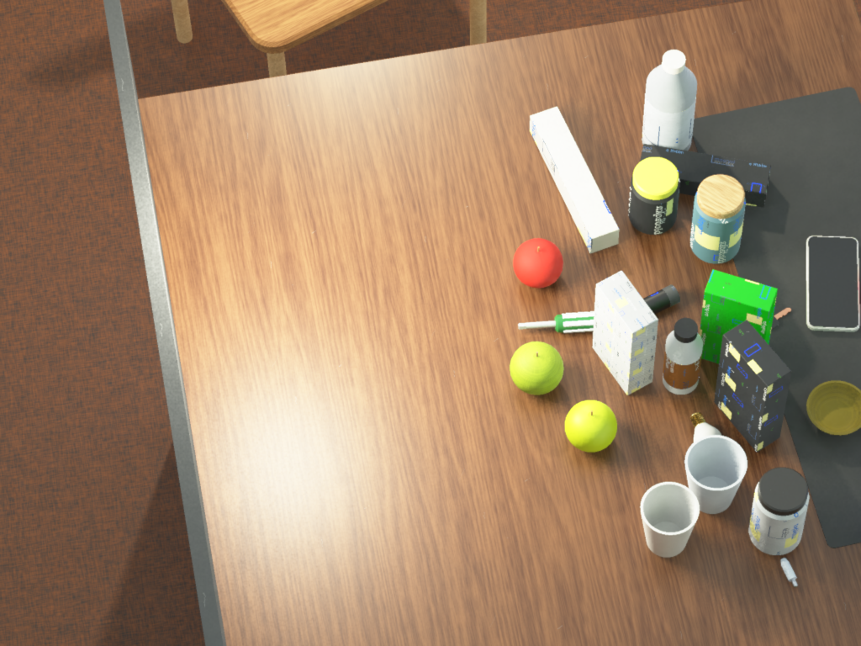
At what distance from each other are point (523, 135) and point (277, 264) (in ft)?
1.278

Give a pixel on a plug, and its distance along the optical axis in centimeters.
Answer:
(789,571), 378.6 centimeters

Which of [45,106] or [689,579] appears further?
[45,106]

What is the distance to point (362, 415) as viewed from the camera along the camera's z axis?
3.920m

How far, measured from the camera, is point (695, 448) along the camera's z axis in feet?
12.455

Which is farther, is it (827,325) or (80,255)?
(80,255)

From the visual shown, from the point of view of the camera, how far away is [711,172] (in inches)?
159.42

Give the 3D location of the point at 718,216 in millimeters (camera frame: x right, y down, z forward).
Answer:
(374, -138, 3916)

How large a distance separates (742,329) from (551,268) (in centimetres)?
31.4

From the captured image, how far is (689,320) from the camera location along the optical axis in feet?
12.552

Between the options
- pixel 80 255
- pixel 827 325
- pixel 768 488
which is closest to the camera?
pixel 768 488

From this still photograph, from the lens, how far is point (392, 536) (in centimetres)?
383.2

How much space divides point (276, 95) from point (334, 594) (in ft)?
2.498

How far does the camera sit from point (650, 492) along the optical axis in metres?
3.761

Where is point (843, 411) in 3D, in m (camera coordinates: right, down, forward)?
(0.535, 0.115, 3.902)

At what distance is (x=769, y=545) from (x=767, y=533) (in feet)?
0.098

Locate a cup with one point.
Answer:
(715, 472)

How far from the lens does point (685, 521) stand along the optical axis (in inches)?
149.77

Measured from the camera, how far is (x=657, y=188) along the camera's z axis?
396.1 centimetres
